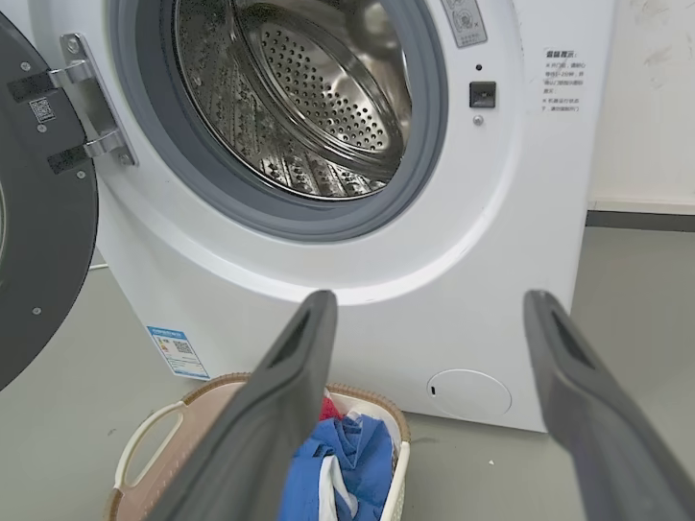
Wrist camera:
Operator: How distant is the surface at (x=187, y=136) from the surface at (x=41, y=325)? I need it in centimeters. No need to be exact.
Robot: 26
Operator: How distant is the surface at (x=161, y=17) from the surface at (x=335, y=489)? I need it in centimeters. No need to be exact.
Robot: 52
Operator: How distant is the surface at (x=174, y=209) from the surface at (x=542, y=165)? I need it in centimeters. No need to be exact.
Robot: 44
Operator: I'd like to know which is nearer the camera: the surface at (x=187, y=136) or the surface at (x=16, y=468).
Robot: surface at (x=187, y=136)
